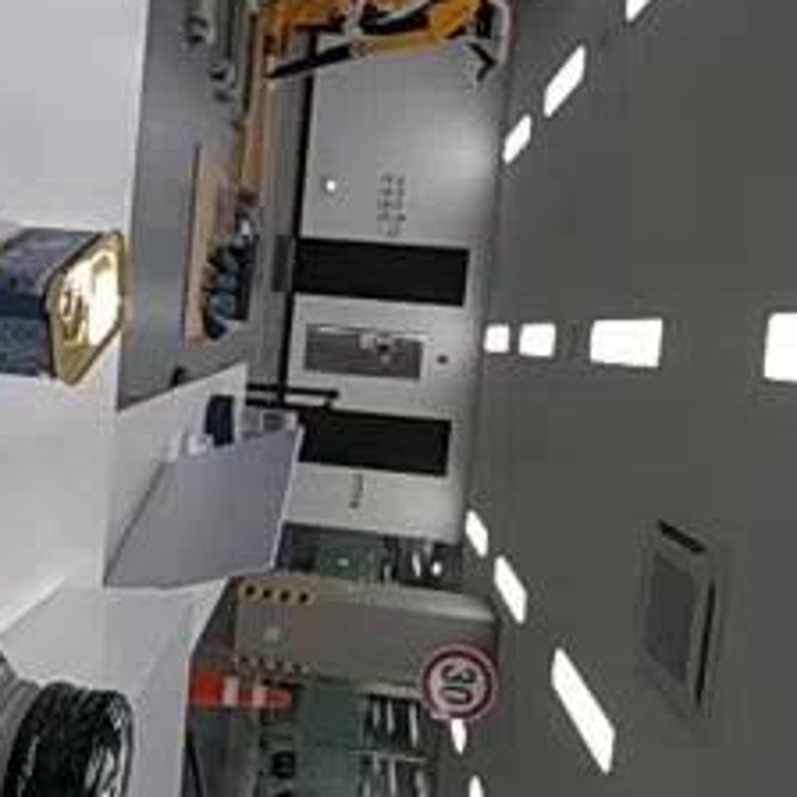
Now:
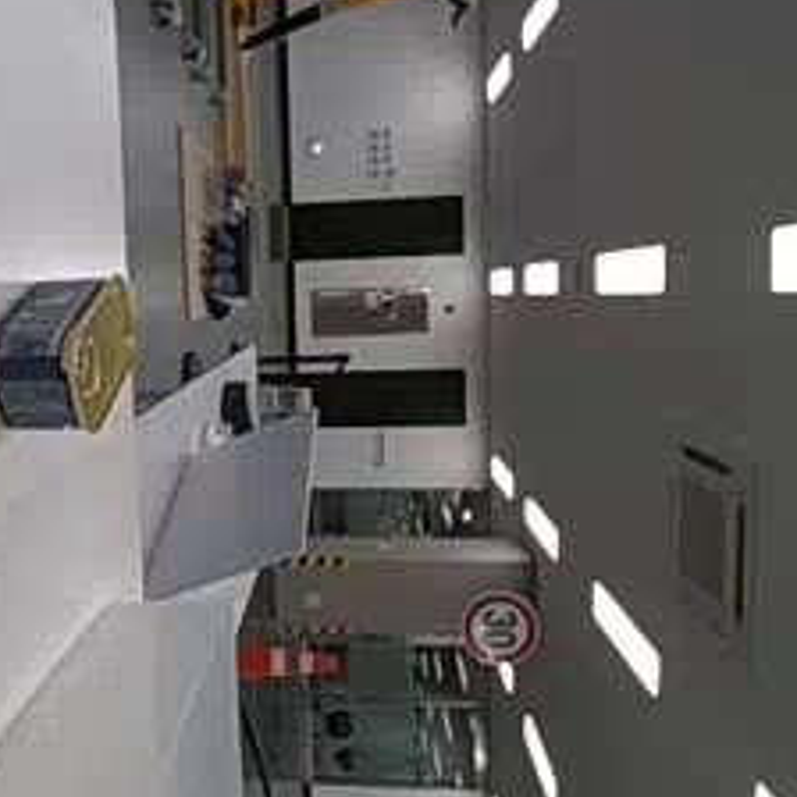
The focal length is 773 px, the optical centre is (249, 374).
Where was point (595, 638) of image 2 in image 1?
[552, 706]
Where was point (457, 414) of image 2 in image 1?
[438, 465]
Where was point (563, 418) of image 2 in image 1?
[544, 480]
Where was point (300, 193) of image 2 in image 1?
[309, 227]
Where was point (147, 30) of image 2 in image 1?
[178, 44]
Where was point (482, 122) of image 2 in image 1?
[495, 180]
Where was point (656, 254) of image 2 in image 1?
[653, 327]
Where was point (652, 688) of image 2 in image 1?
[604, 763]
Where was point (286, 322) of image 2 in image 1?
[280, 352]
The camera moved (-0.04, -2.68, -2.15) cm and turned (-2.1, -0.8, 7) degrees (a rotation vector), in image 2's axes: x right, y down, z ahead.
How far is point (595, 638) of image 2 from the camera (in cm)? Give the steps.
In image 1: (552, 706)
Lens distortion: small
Without the rotation = (552, 706) rotated by (2.1, 0.8, -7) degrees = (596, 635)
Parallax in y = 635 − 638 = -3 px, too small to triangulate
Depth by eye ≈ 594.0 cm
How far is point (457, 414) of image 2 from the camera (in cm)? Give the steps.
In image 1: (438, 465)
Lens distortion: small
Without the rotation = (438, 465) rotated by (2.1, 0.8, -7) degrees = (457, 412)
Parallax in y = 412 − 414 = -2 px, too small to triangulate
Depth by eye ≈ 1122.0 cm
